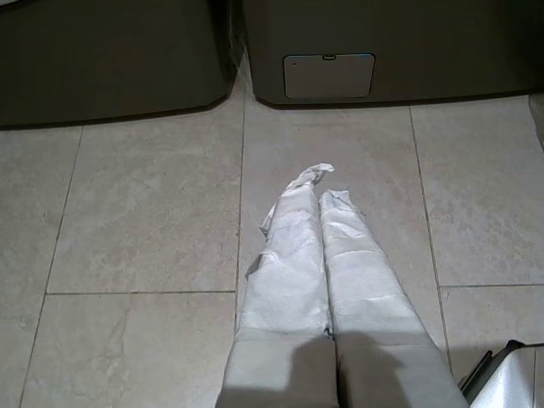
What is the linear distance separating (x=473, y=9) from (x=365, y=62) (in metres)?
0.192

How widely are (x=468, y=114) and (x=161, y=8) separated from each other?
0.621 m

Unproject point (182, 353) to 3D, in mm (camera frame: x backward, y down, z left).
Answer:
(-777, 246, 147)

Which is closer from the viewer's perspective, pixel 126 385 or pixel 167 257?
pixel 126 385

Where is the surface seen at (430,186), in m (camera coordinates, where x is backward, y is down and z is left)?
(-0.897, -0.032, -0.298)

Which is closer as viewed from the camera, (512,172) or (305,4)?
(305,4)

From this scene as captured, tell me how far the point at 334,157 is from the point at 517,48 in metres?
0.378

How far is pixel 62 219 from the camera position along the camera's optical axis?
92.0cm

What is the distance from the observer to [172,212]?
35.85 inches

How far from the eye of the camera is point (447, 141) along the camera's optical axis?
0.945m

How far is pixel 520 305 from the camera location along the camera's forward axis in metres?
0.774

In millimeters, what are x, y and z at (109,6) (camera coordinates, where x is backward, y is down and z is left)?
(-771, -314, 259)

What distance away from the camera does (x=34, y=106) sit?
96.4 cm

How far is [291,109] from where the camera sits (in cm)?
100.9

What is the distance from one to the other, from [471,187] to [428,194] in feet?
0.270

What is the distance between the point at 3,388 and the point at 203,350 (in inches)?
13.29

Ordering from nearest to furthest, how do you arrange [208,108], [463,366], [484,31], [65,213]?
[463,366], [484,31], [65,213], [208,108]

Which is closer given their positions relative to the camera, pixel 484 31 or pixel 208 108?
pixel 484 31

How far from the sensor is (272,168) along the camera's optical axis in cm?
94.1

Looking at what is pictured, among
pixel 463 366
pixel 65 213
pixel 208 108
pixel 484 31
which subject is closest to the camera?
pixel 463 366

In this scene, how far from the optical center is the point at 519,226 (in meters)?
0.843

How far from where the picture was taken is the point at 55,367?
78.3 centimetres

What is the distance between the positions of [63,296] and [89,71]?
0.413 m
